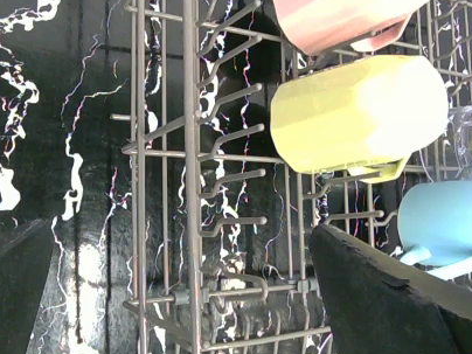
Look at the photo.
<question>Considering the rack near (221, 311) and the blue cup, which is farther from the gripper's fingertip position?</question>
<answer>The blue cup</answer>
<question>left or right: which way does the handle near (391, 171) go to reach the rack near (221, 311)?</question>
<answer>Left</answer>
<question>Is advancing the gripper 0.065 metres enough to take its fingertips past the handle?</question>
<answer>No</answer>
